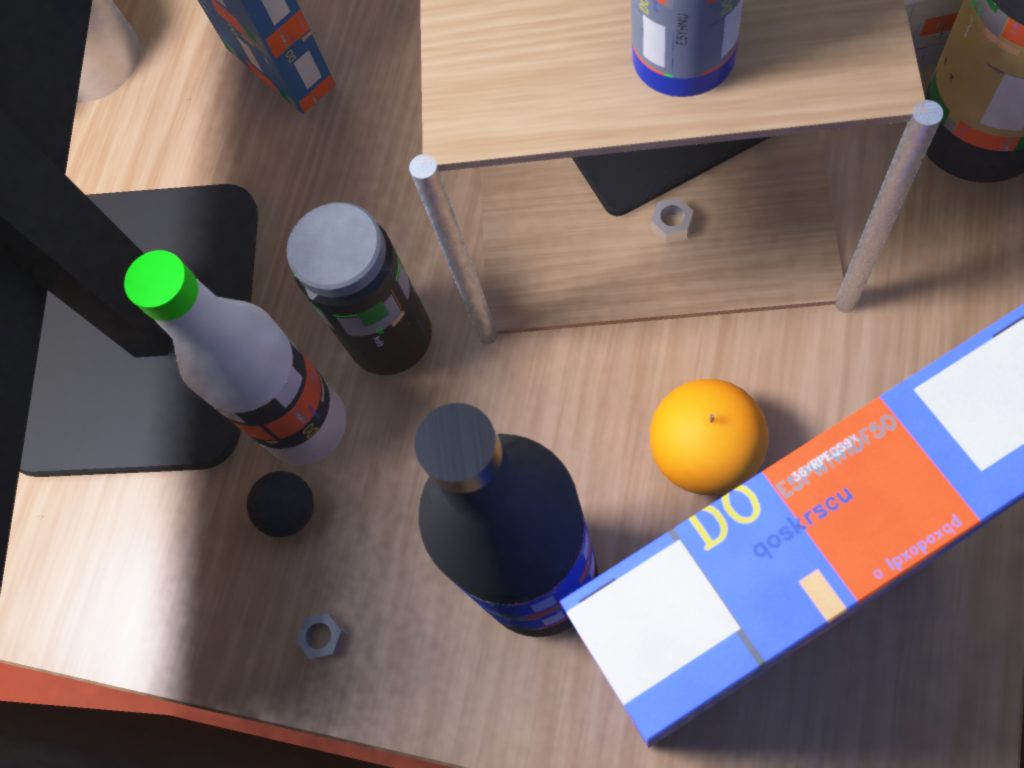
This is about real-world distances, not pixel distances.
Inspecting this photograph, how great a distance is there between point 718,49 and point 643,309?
24.8cm

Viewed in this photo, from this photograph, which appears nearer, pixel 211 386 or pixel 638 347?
pixel 211 386

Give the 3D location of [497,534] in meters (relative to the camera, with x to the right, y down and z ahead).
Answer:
(-0.006, 0.064, 0.439)

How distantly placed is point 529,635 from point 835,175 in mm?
381

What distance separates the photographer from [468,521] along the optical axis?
0.43 m

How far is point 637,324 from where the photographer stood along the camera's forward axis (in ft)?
2.32

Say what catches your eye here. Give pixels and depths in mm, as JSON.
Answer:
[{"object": "box", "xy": [811, 536], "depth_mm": 357}, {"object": "ball", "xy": [280, 504], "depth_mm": 652}]

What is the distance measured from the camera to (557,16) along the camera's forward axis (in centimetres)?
53.3

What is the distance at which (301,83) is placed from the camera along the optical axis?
77.5 centimetres

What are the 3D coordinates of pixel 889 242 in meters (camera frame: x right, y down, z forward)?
(0.256, -0.096, 0.705)

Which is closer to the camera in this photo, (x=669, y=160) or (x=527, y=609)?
(x=527, y=609)

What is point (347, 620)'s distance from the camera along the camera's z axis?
0.66 m

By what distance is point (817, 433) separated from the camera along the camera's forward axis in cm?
66.7

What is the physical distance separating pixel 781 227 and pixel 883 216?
144 millimetres

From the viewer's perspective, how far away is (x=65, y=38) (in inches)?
26.30

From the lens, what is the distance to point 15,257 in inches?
23.16

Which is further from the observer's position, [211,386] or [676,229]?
[676,229]

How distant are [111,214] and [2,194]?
9.33 inches
